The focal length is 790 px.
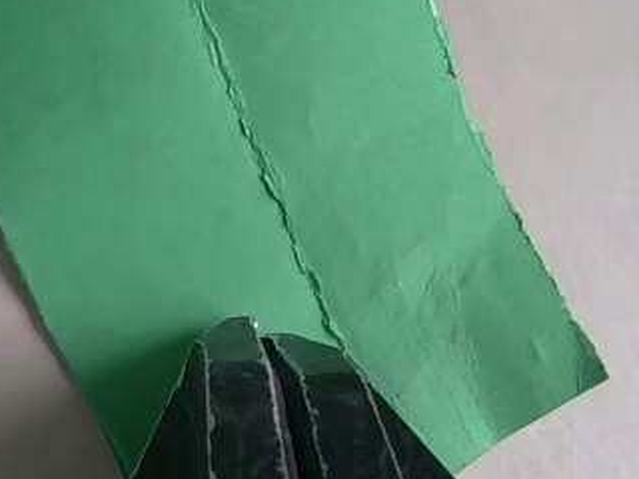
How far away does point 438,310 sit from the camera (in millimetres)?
126

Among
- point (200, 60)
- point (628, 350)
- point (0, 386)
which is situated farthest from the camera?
point (628, 350)

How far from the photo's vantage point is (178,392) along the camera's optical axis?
7.5 cm

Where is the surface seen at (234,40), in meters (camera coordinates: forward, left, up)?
(0.121, 0.013, 0.031)

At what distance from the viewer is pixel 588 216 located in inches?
6.15

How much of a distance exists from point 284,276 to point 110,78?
3.7 cm

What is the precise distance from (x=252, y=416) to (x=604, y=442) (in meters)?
0.084

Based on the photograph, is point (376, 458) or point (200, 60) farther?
point (200, 60)

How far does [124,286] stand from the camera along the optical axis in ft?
0.329

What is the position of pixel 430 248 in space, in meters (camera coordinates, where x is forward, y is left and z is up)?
(0.128, -0.017, -0.002)

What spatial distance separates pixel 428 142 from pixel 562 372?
4.3 centimetres

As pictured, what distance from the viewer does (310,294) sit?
11.2cm

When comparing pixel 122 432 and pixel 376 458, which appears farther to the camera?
pixel 122 432

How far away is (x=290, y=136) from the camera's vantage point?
12.1 cm

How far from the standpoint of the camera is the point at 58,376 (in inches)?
3.64

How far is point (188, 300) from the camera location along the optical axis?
0.103 meters

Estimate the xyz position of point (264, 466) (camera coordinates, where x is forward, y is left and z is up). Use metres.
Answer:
(0.065, 0.005, -0.019)

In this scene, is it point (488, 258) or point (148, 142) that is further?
point (488, 258)

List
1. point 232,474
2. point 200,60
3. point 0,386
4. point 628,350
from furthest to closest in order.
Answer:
point 628,350 > point 200,60 > point 0,386 > point 232,474

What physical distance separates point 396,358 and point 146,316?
0.039 meters

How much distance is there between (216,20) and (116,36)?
17 millimetres

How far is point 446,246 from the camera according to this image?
0.424 ft

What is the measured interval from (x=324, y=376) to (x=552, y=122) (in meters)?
0.104
